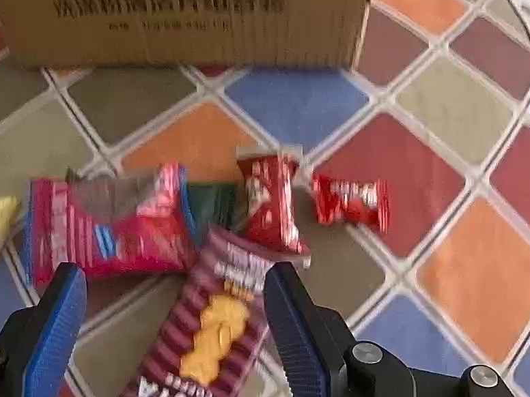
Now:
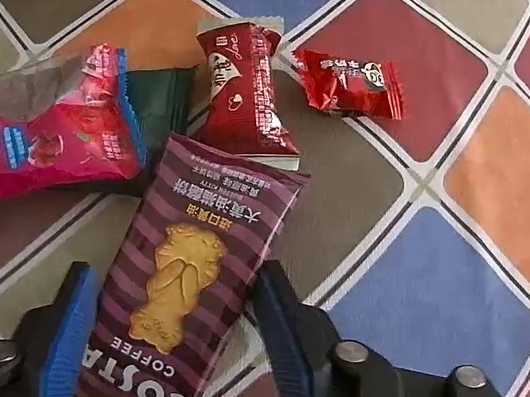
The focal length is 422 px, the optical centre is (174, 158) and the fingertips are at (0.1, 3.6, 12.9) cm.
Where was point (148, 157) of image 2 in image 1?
[199, 249]
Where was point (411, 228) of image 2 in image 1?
[387, 309]
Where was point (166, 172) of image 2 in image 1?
[208, 256]
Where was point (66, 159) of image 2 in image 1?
[145, 256]
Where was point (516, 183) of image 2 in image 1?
[476, 276]
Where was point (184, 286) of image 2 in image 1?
[220, 338]
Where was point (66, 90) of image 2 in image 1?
[143, 200]
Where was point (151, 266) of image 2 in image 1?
[197, 324]
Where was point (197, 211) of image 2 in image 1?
[231, 286]
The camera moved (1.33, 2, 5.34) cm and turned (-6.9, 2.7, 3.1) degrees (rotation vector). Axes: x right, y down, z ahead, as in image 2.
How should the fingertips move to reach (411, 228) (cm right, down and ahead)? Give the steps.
Match in image 1: (387, 309)
Lens distortion: too large to triangulate
Estimated depth ≈ 12.2 cm
Right of the camera ≈ 7.8 cm
Down from the camera ≈ 2.3 cm
From the fingertips = (right, down, depth) - fingertips = (7.8, 2.3, 12.2) - (0.1, 3.6, 12.9) = (7.7, -1.3, -0.7) cm
Would the fingertips close on that exact spot? no
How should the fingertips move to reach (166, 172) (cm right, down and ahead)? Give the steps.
Match in image 1: (208, 256)
Lens distortion: too large to triangulate
Estimated depth ≈ 12.5 cm
Right of the camera = (x - centre x) · depth / focal length = (166 - 174) · 12.5 / 422 = -0.2 cm
Down from the camera = (y - centre y) · depth / focal length = (172 - 158) · 12.5 / 422 = 0.4 cm
From the fingertips = (right, down, depth) - fingertips = (-0.2, 0.4, 12.5) - (0.1, 3.6, 12.9) = (-0.3, -3.2, -0.4) cm
Would the fingertips close on that exact spot? no
